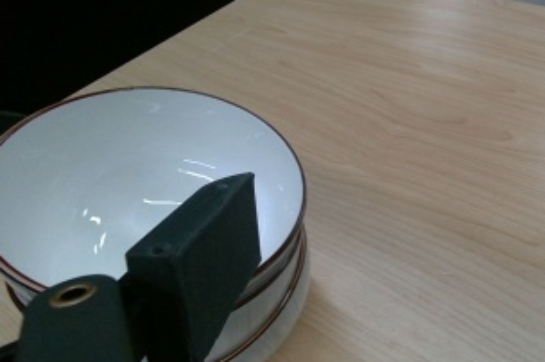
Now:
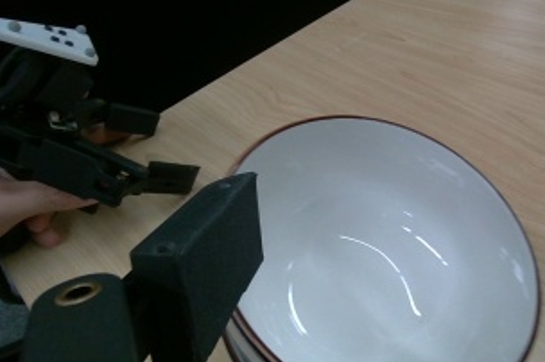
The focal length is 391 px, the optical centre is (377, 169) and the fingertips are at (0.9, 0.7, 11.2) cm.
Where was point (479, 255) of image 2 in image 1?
[268, 196]
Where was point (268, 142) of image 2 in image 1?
[52, 112]
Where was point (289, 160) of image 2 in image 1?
[84, 130]
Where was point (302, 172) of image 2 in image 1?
[100, 142]
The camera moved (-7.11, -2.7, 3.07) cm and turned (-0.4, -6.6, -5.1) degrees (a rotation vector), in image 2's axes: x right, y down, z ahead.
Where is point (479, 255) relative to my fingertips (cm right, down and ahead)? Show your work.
Same point in image 1: (268, 196)
Lens distortion: small
With the camera's turn undone = (268, 196) rotated by (0.4, 6.6, 5.1) degrees = (313, 185)
Parallax in x = 313 - 479 = -166 px
Pixels from centre = 313 - 377 = -64 px
Depth = (focal length * move right - pixels from centre * move ahead) / parallax = (391 * (-7.11) - (-64) * 3.07) / (-166) = (-2780.01 - (-196.48)) / (-166) = -2583.53 / (-166) = 15.6 cm
Right of the camera = (x - centre x) * depth / focal length = (479 - 377) * 15.6 / 391 = 4.1 cm
Down from the camera = (y - centre y) * depth / focal length = (255 - 169) * 15.6 / 391 = 3.4 cm
From the fingertips = (right, down, depth) - fingertips = (4.1, 3.4, 15.6) - (0.9, 0.7, 11.2) = (3.2, 2.7, 4.4) cm
Between the fingers? no
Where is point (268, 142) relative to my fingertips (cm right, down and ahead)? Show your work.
Same point in image 1: (52, 112)
Lens distortion: small
With the camera's turn undone = (52, 112) rotated by (0.4, 6.6, 5.1) degrees = (127, 89)
Parallax in x = 127 - 268 = -141 px
Pixels from centre = 127 - 377 = -250 px
Depth = (focal length * move right - pixels from centre * move ahead) / parallax = (391 * (-7.11) - (-250) * 3.07) / (-141) = (-2780.01 - (-767.5)) / (-141) = -2012.51 / (-141) = 14.3 cm
Right of the camera = (x - centre x) * depth / focal length = (268 - 377) * 14.3 / 391 = -4.0 cm
Down from the camera = (y - centre y) * depth / focal length = (142 - 169) * 14.3 / 391 = -1.0 cm
From the fingertips = (right, down, depth) - fingertips = (-4.0, -1.0, 14.3) - (0.9, 0.7, 11.2) = (-4.9, -1.7, 3.1) cm
Between the fingers? no
